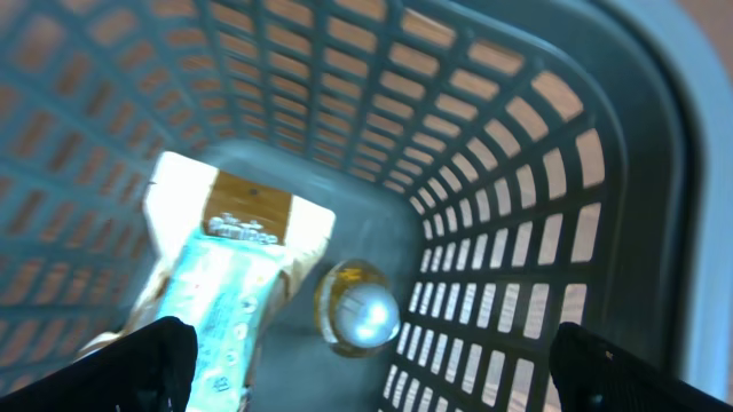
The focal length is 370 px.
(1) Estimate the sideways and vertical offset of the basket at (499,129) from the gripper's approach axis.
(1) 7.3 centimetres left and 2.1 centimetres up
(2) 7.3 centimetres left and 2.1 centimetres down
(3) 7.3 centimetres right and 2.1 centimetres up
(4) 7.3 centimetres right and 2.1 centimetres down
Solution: 3
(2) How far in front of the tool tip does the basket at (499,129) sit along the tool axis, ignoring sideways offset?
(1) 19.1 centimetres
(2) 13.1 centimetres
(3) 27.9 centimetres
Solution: 2
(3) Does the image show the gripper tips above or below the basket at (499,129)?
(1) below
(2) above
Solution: 1
